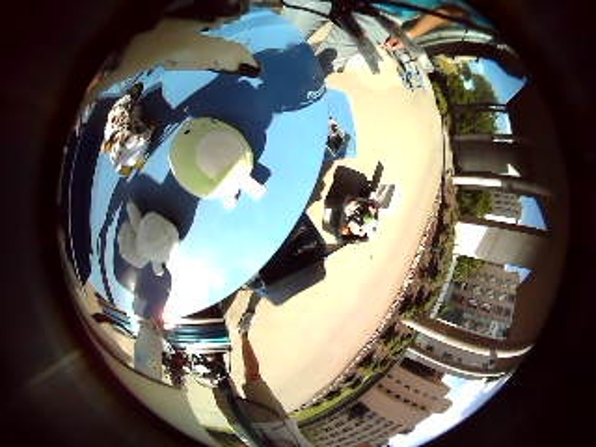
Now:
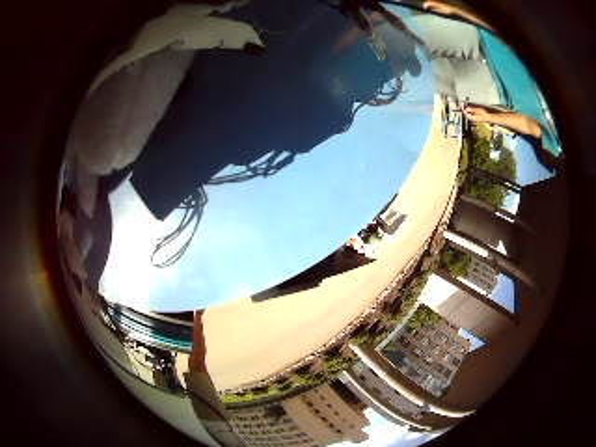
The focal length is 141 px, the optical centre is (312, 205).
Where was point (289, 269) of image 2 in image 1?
[249, 268]
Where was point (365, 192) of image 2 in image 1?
[272, 217]
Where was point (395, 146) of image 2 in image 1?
[283, 178]
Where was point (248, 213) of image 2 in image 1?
[217, 250]
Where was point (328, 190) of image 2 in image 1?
[246, 228]
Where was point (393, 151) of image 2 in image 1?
[283, 182]
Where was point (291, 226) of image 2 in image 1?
[237, 249]
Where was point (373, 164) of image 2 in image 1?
[268, 201]
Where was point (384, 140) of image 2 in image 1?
[270, 183]
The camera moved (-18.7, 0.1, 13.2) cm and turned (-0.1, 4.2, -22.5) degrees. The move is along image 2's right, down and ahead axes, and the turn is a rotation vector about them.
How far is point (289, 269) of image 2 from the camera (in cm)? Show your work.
Same point in image 1: (249, 268)
Lens distortion: too large to triangulate
Estimated depth ≈ 15.2 cm
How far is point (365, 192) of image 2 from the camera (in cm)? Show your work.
Same point in image 1: (272, 217)
Lens distortion: small
With the camera's turn undone = (272, 217) rotated by (0.1, -4.2, 22.5) degrees = (259, 198)
Disparity in x = 259 - 365 = -106 px
Pixels from centre = 259 - 312 = -53 px
Depth = (focal length × move right - pixels from centre × move ahead) / disparity = (141 × (-18.7) - (-53) × 13.2) / (-106) = (-2636.7 - (-699.6)) / (-106) = -1937.1 / (-106) = 18.3 cm
